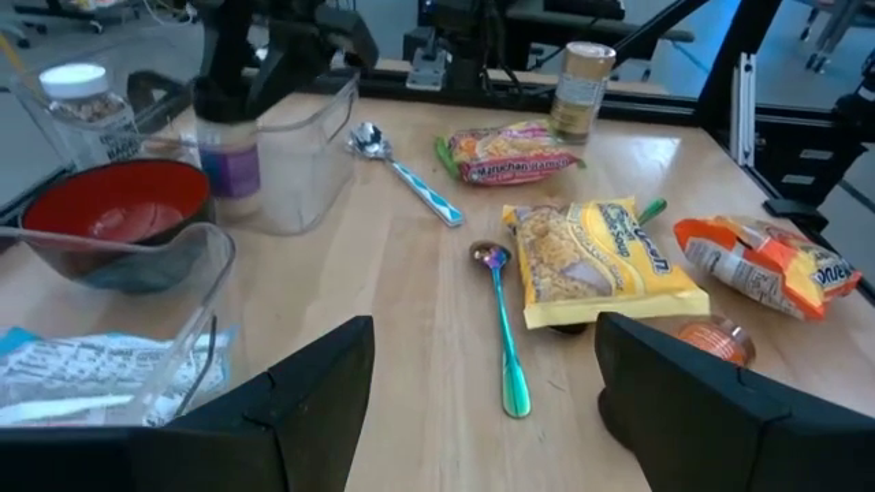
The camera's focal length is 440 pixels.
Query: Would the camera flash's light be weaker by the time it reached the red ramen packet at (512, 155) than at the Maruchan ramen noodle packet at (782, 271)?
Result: Yes
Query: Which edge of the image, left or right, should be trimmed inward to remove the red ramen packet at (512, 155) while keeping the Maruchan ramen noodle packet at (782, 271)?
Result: Left
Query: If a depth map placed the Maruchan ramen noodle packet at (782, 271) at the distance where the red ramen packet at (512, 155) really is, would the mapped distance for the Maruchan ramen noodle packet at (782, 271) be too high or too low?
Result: Too high
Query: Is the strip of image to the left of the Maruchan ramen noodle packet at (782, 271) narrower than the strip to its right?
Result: No
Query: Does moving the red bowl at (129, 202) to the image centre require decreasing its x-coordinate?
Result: No
